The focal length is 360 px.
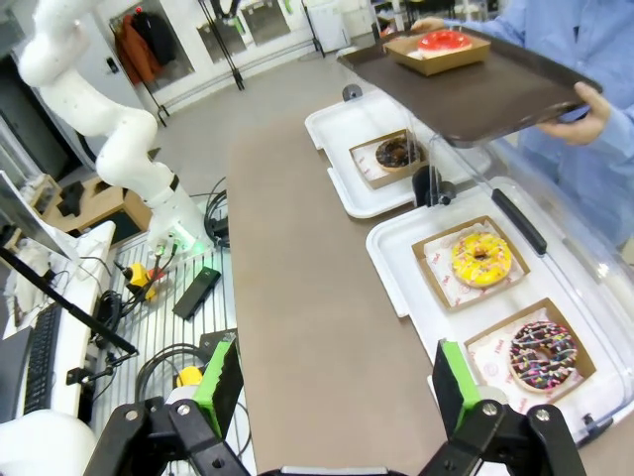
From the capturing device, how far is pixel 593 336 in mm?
388

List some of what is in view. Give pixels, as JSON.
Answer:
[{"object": "red donut", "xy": [443, 41]}]

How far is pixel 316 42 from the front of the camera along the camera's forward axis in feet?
12.024

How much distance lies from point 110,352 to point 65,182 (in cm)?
441.0

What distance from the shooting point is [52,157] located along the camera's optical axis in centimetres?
404.2

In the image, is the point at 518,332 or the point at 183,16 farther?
the point at 183,16

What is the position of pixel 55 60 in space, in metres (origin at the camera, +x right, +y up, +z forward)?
(-0.589, 0.408, 0.562)

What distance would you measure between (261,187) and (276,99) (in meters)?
2.579

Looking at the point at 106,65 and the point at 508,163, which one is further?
the point at 106,65

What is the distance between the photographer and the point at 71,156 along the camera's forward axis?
14.340 ft

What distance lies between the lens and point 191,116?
3573 mm

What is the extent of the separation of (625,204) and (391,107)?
0.621 metres

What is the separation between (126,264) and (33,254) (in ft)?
1.404

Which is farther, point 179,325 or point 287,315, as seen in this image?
point 179,325

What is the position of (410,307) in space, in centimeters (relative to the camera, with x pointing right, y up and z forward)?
(13.1, -9.2, 52.0)

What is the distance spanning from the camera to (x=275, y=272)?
0.656 metres

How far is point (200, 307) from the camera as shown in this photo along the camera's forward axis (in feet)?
2.819

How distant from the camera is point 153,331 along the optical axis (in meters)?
0.853
